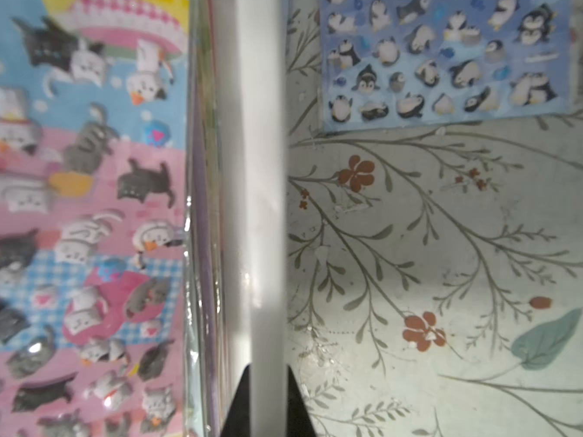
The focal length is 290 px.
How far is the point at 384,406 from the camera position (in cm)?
15.0

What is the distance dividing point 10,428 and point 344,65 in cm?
18.6

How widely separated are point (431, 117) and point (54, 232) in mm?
150

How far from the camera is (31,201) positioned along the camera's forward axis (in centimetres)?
8.1

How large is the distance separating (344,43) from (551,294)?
0.14 metres

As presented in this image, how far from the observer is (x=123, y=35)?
0.08m

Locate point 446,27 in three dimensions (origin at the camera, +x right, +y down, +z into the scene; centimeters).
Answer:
(6.5, -7.6, 12.8)

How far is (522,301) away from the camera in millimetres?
138

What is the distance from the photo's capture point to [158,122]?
0.319 feet

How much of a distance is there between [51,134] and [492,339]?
186 millimetres

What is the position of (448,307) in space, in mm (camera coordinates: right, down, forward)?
(72, 38, 141)

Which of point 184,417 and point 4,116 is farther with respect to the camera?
point 184,417

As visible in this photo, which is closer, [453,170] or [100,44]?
[100,44]

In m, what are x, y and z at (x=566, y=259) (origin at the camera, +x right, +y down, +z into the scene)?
(0.117, 0.016, 0.135)

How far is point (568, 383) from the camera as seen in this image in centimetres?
14.0

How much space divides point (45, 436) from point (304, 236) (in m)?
0.13

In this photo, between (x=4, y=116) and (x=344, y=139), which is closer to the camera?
(x=4, y=116)

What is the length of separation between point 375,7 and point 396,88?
0.03 m

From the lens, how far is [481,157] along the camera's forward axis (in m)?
0.13

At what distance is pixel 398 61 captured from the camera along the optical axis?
13.1 centimetres

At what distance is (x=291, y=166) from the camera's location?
0.460 feet
